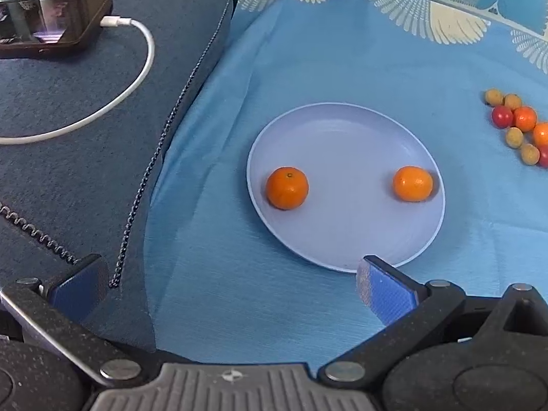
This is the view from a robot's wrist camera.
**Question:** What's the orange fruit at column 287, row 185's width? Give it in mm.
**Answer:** 38mm

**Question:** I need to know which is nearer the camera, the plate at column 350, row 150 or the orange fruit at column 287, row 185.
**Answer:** The orange fruit

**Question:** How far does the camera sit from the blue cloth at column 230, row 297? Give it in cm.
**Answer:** 29.7cm

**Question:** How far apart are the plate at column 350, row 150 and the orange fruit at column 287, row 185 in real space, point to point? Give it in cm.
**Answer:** 9.6cm

